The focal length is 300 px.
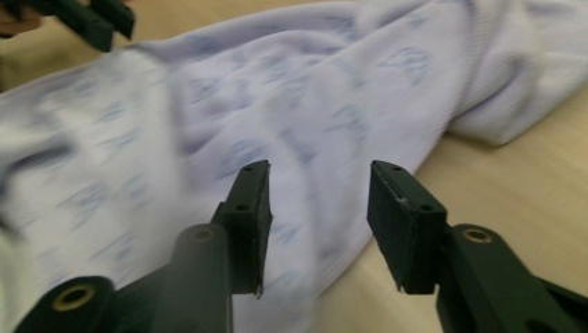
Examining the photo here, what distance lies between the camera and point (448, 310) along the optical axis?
6.5cm

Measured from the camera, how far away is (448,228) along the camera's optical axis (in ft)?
0.228

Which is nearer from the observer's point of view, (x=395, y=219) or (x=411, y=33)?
(x=395, y=219)

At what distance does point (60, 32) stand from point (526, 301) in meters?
0.481

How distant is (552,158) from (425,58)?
0.097 m

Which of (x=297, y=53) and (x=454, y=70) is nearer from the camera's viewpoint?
(x=454, y=70)

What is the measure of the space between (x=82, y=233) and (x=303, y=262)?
0.449ft

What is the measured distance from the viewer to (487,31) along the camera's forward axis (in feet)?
0.667

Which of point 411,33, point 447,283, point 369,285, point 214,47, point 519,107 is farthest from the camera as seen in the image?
point 214,47

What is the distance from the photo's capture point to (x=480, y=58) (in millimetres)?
200

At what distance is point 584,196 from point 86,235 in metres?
0.275

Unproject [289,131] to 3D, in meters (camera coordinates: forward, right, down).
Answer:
(0.190, -0.003, -0.022)

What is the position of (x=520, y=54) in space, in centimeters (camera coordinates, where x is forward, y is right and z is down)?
(19.6, 14.9, -7.3)

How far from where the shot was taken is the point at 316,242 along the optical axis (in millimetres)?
158

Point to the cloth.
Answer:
(278, 90)

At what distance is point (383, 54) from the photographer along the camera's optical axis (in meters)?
0.214

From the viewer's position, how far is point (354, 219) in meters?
0.166

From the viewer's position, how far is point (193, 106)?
0.226 m
